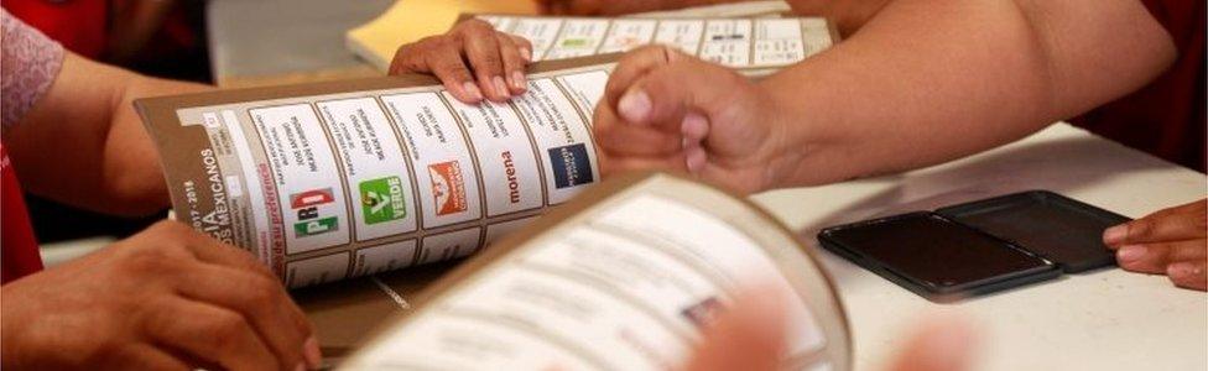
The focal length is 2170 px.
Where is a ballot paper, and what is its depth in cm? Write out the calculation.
Position in the image: (374, 166)
Edges: (170, 181), (593, 151)
Size in the image = √((593 - 170)² + (181 - 151)²) = 424 px
Actual size ≈ 25.0 cm
Distance from the camera = focal length · actual size / size in the image = 2170 · 25.0 / 424 = 127.9 cm
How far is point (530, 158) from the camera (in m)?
1.303
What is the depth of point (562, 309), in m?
0.938
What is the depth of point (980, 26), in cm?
145.1
